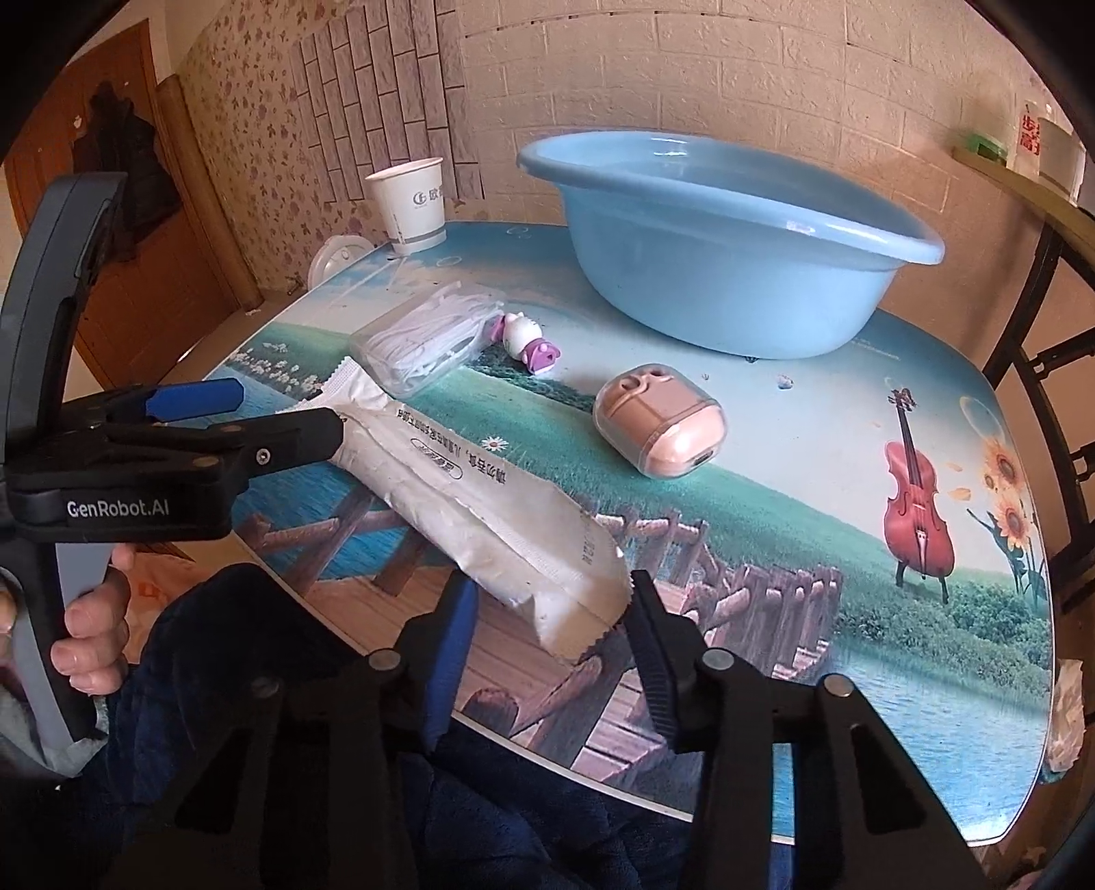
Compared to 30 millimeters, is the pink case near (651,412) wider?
Yes.

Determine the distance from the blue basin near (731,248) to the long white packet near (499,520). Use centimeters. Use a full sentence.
The segment joining the blue basin near (731,248) and the long white packet near (499,520) has a length of 13.4 centimeters.

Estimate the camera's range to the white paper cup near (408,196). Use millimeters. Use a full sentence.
Along the camera's viewing axis, the white paper cup near (408,196) is 294 millimeters out.

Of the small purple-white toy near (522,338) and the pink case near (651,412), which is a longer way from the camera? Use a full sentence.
For the small purple-white toy near (522,338) versus the pink case near (651,412), the deeper object is the small purple-white toy.

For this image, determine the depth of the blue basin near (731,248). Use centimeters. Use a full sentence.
From the lens, the blue basin near (731,248) is about 13.6 centimeters away.

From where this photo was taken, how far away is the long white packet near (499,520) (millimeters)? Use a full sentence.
From the lens, the long white packet near (499,520) is about 127 millimeters away.

